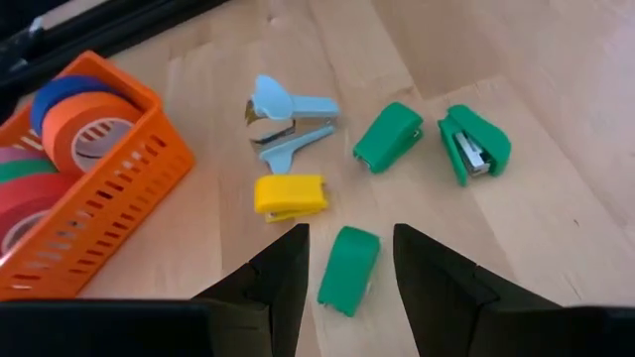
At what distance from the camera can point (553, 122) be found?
163 mm

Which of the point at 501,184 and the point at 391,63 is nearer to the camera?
the point at 501,184

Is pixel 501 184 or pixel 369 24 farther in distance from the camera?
pixel 369 24

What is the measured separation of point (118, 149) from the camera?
172 millimetres

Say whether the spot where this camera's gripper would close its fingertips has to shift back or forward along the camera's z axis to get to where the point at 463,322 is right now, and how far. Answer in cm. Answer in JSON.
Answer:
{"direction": "back", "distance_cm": 4.7}

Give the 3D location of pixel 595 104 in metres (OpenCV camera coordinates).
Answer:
(0.139, -0.039, 0.160)

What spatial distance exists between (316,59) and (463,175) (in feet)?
0.46

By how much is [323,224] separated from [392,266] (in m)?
0.04

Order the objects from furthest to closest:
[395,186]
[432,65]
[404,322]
1. [432,65]
2. [395,186]
3. [404,322]

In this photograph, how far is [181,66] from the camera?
0.952 feet

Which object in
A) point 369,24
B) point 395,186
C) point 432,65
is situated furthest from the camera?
point 369,24

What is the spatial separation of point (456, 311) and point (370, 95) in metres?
0.16

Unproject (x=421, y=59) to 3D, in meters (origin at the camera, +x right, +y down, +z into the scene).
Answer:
(0.066, -0.079, 0.208)

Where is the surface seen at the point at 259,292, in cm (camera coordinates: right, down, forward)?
(-1.2, 2.1, 6.1)

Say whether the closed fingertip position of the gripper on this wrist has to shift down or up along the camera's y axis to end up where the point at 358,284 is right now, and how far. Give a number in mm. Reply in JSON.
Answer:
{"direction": "down", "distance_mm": 26}

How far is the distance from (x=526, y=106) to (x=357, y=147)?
9.3cm

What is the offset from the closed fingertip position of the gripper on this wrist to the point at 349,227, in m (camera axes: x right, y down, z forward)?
(0.004, 0.003, 0.045)

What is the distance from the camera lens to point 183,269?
7.50 inches

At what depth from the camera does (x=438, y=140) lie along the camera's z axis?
0.585ft

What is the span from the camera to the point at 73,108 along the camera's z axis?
7.61 inches

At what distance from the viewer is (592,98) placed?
0.16 metres

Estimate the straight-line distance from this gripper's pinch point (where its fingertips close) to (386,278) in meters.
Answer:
0.06

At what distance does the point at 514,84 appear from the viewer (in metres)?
0.18

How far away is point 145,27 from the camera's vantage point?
32.6 centimetres

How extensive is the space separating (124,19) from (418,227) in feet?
1.19

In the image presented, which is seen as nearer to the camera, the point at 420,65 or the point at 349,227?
the point at 349,227

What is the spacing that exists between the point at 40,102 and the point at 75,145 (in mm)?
43
